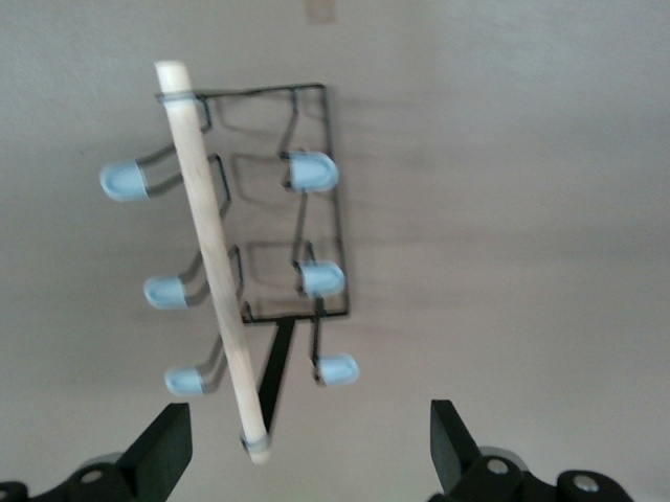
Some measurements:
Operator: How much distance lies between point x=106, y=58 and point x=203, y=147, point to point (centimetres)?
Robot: Approximately 22.1 centimetres.
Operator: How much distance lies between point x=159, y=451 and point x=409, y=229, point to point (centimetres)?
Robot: Approximately 31.3 centimetres.
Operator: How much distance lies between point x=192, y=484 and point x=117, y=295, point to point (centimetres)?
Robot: Approximately 28.9 centimetres.
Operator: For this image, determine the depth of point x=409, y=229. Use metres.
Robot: Around 0.398 metres.
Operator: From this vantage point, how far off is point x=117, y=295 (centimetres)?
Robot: Looks like 43.0 centimetres.
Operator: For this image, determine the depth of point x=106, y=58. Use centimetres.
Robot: Maybe 34.2 centimetres.
